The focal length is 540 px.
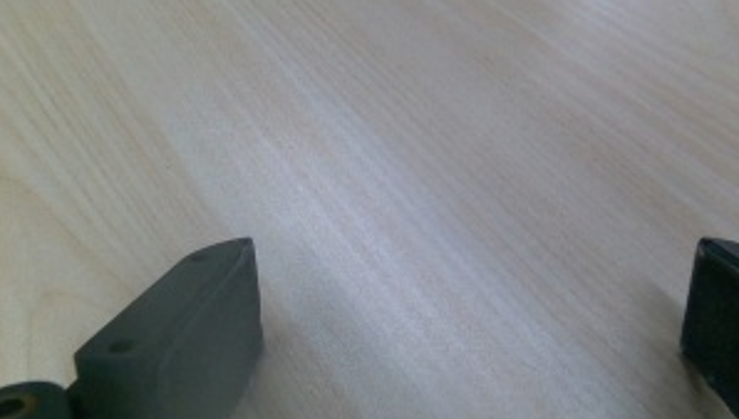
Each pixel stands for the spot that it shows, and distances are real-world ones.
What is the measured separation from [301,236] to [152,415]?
58 mm

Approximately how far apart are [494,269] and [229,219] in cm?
5.8

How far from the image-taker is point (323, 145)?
12.8 centimetres

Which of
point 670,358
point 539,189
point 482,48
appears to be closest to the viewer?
point 670,358

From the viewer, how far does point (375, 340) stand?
103 millimetres

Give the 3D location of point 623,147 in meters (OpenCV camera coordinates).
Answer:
(0.059, -0.014, 0.120)

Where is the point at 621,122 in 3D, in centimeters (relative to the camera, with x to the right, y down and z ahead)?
(6.0, -2.1, 12.3)

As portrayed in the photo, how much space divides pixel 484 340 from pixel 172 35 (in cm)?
11.6

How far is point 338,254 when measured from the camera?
0.371 ft

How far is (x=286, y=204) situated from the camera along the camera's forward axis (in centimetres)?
12.1

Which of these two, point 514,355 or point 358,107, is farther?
point 358,107

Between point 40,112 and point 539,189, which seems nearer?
point 539,189

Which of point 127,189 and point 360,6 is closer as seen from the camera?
point 127,189

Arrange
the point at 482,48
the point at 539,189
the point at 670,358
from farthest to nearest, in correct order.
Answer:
the point at 482,48, the point at 539,189, the point at 670,358

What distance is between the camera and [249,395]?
100 mm

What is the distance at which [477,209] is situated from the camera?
11.5cm

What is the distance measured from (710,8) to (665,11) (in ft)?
0.04

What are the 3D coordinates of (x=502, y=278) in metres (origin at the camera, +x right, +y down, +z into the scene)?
(0.027, 0.014, 0.106)

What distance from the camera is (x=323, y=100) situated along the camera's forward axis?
13.6cm

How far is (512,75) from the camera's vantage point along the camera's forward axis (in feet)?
0.44

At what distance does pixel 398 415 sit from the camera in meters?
0.10

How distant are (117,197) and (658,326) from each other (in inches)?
4.62
